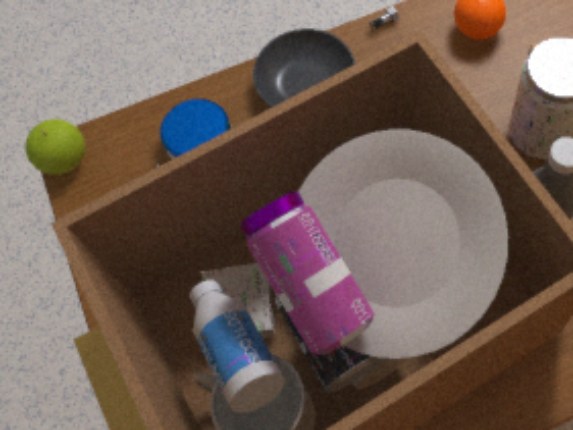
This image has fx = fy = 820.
The distance from the camera to the plate @ (412, 237) is 77.7 cm.
The vector from the plate @ (412, 237) to the mug @ (266, 418) has a length of 26.9 cm.
The image puts the bottle @ (235, 349) at a depth of 76.5 cm.
